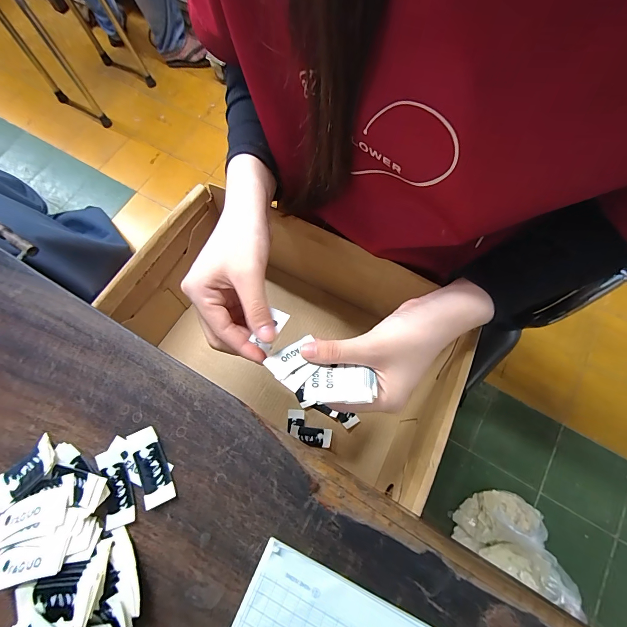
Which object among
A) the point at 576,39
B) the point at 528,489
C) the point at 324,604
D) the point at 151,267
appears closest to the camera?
the point at 576,39

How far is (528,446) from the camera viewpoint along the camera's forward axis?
3.062 ft

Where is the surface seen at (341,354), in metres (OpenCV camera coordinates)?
(0.022, 0.032, 0.254)

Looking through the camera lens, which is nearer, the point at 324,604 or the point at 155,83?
the point at 324,604

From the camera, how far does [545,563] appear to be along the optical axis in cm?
75.1

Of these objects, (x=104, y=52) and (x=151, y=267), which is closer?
(x=151, y=267)

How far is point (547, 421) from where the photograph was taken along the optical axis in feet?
3.079

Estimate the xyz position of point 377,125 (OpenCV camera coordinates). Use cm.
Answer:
(4.6, -13.5, 23.5)

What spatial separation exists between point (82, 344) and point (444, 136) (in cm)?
30.0

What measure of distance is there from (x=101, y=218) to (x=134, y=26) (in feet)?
3.528

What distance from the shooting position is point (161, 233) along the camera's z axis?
1.130 ft

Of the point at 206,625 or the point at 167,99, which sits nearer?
the point at 206,625

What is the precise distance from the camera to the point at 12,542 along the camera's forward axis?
7.91 inches

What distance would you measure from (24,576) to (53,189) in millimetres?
1503

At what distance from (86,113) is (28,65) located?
0.796m

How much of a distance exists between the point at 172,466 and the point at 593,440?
3.685 feet

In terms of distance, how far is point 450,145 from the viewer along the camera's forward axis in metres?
0.211

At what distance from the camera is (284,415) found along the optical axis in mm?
384

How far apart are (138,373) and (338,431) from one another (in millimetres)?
227

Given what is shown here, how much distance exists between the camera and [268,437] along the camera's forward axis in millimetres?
231

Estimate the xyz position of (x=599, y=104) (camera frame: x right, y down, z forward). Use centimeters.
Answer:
(13.3, -9.7, 15.2)

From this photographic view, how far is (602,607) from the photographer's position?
2.520ft

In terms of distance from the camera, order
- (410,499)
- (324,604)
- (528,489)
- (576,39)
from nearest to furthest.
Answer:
(576,39)
(324,604)
(410,499)
(528,489)
